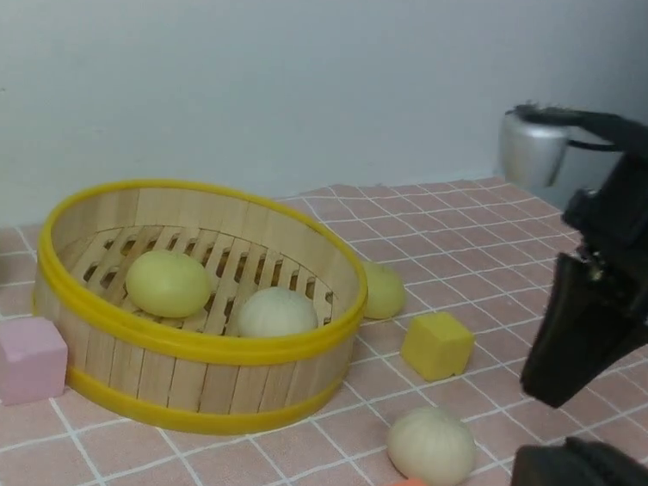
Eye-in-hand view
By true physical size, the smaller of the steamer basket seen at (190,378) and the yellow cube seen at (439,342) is the yellow cube.
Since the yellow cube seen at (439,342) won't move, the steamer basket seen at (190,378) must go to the right in the image to meet it.
